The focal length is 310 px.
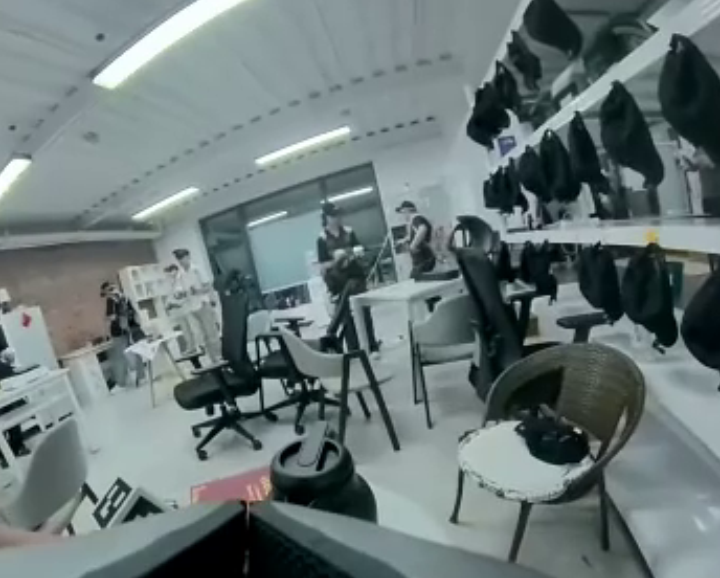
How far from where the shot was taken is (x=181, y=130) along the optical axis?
301.1 cm

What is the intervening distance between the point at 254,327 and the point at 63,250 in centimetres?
357.4

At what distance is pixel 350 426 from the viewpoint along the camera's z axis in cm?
201.8

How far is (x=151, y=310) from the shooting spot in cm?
383.9

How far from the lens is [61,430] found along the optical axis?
0.644 metres

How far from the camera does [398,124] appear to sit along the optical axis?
4.755 m

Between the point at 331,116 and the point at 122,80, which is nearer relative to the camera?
the point at 122,80

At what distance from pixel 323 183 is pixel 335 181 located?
18.4cm

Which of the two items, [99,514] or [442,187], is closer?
[99,514]

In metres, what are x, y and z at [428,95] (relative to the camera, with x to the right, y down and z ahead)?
(0.980, -2.478, 4.052)

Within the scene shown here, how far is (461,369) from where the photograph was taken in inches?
107.30

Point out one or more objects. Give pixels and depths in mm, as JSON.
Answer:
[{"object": "kettle", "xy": [319, 474], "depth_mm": 278}]

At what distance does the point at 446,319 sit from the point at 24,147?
3.597m

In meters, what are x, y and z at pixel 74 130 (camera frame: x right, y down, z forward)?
(-2.406, -1.619, 2.021)

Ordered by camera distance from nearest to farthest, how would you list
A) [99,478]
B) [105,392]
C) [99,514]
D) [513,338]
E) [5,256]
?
[99,514] → [513,338] → [99,478] → [5,256] → [105,392]

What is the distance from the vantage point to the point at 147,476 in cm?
150.0

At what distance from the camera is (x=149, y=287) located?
3.824 m

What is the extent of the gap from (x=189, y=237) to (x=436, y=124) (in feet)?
13.437
